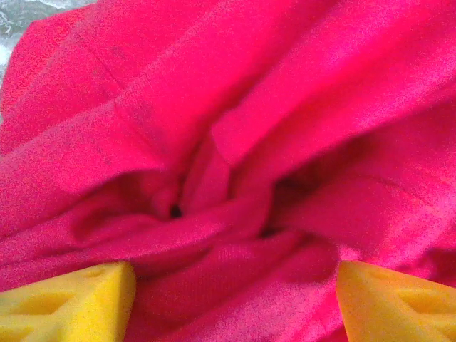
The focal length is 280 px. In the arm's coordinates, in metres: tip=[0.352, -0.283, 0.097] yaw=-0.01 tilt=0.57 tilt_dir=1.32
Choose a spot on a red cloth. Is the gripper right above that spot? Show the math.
Red cloth: pixel (230, 146)
Spot straight below the gripper: (235, 276)
Offset right in the image ~ -0.002 m
Offset up in the image ~ 0.042 m
Image right, in the arm's axes = (cos(yaw), sin(yaw)) = (cos(-0.01), sin(-0.01)) = (1.000, -0.010)
Image up, in the arm's axes = (-sin(yaw), cos(yaw)) = (0.010, 1.000)
Move = offset right * image right + offset up * image up = -0.002 * (1.000, -0.010) + 0.042 * (0.010, 1.000) = (-0.002, 0.042) m
Target = tip + move = (0.352, -0.283) + (-0.002, 0.042) = (0.350, -0.241) m
Length of the move = sqrt((-0.002)**2 + 0.042**2) = 0.042 m
Lined up (within 0.02 m)? 0.042 >= 0.02, so no
